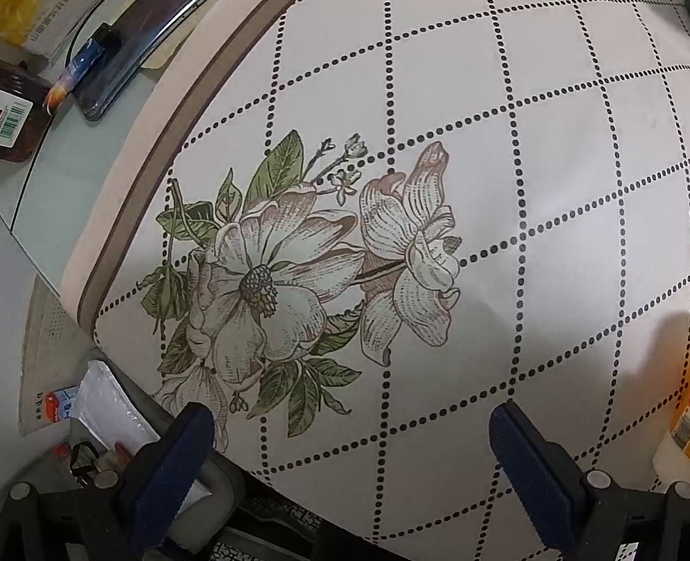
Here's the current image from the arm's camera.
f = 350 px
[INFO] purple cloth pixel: purple cloth not visible
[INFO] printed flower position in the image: (290,269)
